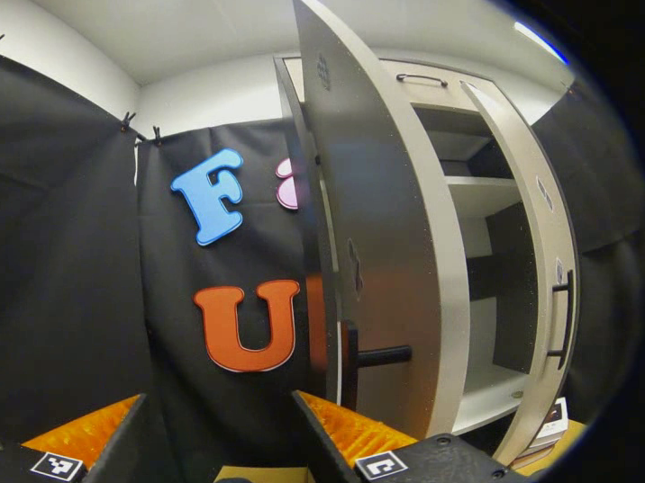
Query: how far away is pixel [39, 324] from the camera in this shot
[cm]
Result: 35.7 cm
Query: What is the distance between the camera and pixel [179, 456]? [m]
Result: 0.669 m
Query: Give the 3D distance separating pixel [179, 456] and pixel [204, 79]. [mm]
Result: 2153 mm
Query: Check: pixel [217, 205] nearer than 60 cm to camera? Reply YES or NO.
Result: NO
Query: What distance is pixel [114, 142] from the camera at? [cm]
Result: 71.8 cm
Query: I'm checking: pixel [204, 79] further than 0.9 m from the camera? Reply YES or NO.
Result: YES
